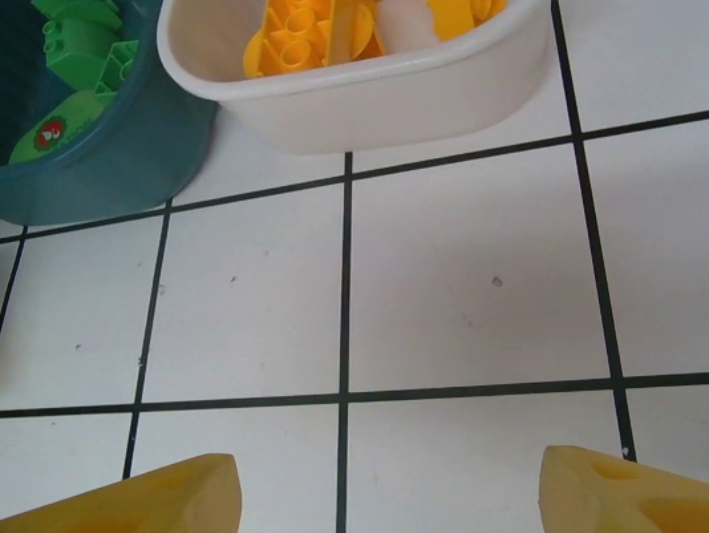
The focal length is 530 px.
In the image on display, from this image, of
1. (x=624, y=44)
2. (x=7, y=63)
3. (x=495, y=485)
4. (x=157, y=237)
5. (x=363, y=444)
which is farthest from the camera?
(x=7, y=63)

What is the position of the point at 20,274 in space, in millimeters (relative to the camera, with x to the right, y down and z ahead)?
(-185, 5, 296)

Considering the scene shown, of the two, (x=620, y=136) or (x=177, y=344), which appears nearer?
(x=620, y=136)

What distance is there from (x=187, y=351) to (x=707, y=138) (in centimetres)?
23.0

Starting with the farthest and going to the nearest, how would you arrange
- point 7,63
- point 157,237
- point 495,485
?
point 7,63, point 157,237, point 495,485

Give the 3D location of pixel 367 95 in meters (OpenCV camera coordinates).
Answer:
(0.005, -0.062, 0.194)

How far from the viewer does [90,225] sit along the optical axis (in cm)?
29.1

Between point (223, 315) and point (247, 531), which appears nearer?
point (247, 531)

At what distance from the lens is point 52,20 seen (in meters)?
0.323

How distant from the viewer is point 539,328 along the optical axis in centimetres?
18.8

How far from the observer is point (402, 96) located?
0.639 ft

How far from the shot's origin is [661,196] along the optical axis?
191 mm

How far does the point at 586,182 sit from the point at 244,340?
156 mm

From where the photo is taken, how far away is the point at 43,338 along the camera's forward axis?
0.272 metres

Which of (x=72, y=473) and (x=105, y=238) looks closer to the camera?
(x=72, y=473)

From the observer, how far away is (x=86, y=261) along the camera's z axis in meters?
0.282

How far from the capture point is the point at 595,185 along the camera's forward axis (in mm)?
201

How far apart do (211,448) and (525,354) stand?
13.2 cm

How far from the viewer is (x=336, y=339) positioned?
0.215 m

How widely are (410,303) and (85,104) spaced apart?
0.198 metres

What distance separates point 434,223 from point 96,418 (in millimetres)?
177

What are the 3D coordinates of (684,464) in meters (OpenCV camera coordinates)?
(0.104, 0.062, 0.157)

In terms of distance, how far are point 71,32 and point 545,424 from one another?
1.078ft
